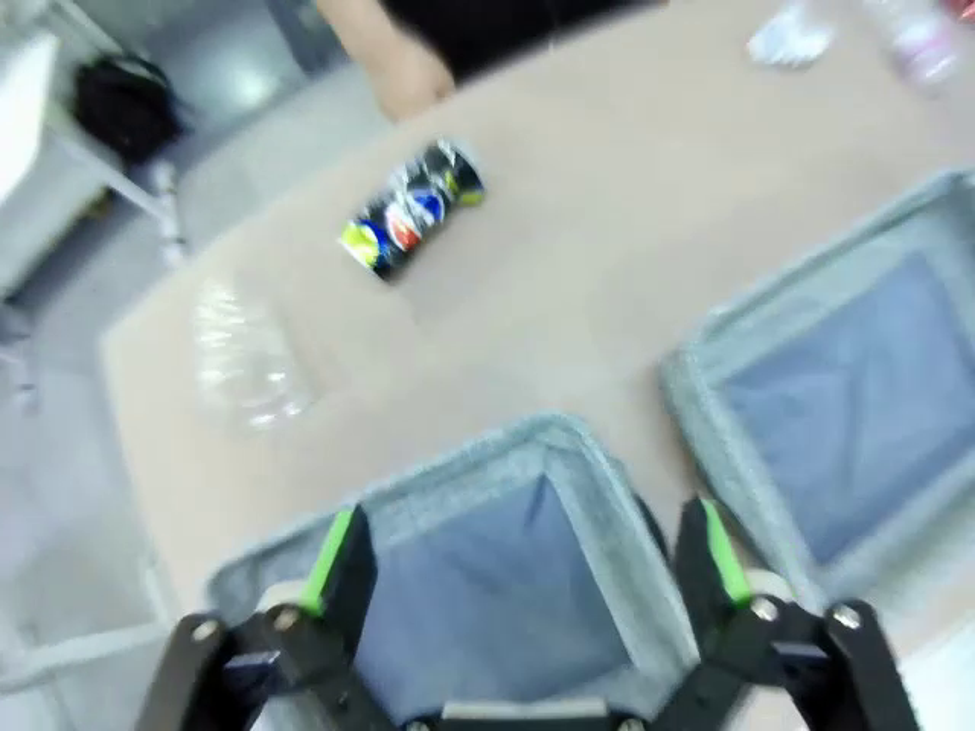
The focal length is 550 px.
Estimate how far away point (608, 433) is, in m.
0.373
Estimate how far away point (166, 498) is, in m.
0.433
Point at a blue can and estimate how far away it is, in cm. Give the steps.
Pixel: (412, 213)
Edges: (356, 259), (469, 159)
Size in pixels = sqrt((469 - 356)**2 + (259 - 159)**2) = 151 px
True size ~ 10.6 cm
Distance = focal length * true size / size in pixels = 550 * 10.6 / 151 = 38.6 cm
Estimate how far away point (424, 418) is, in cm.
39.9
